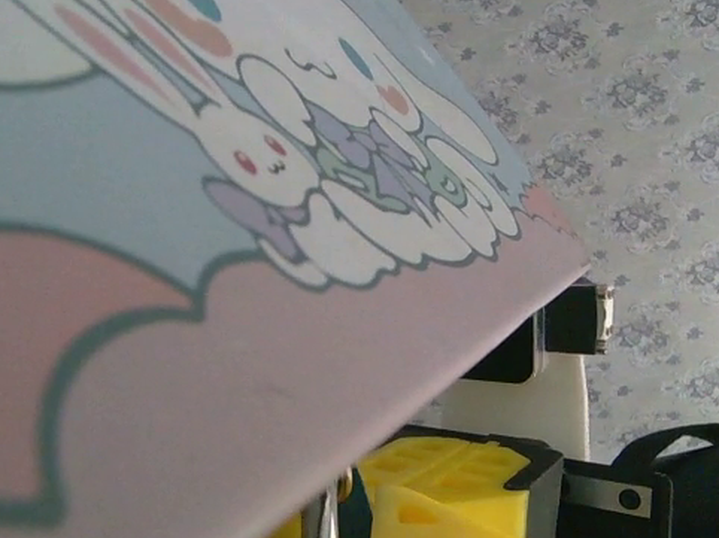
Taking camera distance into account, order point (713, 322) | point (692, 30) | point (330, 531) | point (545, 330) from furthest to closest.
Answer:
point (713, 322) → point (692, 30) → point (545, 330) → point (330, 531)

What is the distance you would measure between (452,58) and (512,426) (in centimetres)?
45.6

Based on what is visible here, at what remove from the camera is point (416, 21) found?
0.58 meters

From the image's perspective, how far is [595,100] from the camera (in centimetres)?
56.3

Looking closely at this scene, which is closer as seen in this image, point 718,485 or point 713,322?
point 718,485

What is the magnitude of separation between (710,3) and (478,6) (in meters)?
0.20

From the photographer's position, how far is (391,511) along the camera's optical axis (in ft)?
0.26

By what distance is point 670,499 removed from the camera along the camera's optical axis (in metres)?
0.17

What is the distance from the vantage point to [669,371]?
1.952ft

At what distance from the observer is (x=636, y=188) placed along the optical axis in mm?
570

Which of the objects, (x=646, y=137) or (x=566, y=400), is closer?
(x=566, y=400)

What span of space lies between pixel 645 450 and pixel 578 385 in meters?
0.08

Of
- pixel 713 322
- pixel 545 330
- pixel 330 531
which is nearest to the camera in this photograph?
pixel 330 531

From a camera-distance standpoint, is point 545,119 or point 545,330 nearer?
point 545,330

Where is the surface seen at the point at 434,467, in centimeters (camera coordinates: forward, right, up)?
(14.8, 1.9, -5.1)

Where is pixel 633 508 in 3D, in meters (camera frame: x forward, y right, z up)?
(0.176, 0.082, -0.072)

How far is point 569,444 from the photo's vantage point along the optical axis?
0.663 ft

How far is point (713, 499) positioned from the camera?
217 millimetres

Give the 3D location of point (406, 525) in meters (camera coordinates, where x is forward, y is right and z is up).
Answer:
(0.075, 0.006, -0.033)

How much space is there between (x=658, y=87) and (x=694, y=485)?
0.43 metres

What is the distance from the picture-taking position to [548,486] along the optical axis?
149mm

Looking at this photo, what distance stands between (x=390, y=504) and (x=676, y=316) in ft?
1.93

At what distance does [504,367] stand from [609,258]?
0.43m
